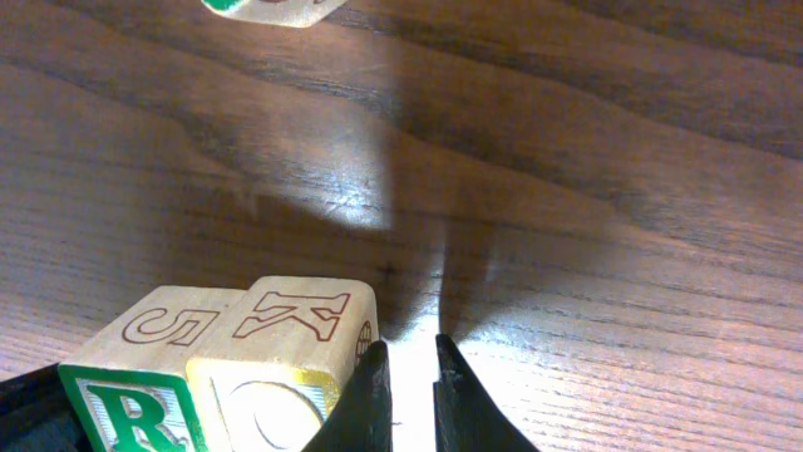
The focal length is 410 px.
Tell me the horizontal and vertical moves to align the end effector with the pale yellow-faced cube near [271, 364]. Report lengths in centimeters. Reply in plain English.
Pointing the fingers straight at the pale yellow-faced cube near [271, 364] calls for a shift of 2.3 cm left and 1.7 cm up.
Say the depth of the pale yellow-faced cube near [271, 364]. Report lengths in centimeters. Reply in plain English.
Seen from the camera, the pale yellow-faced cube near [271, 364] lies at a depth of 7.4 cm.
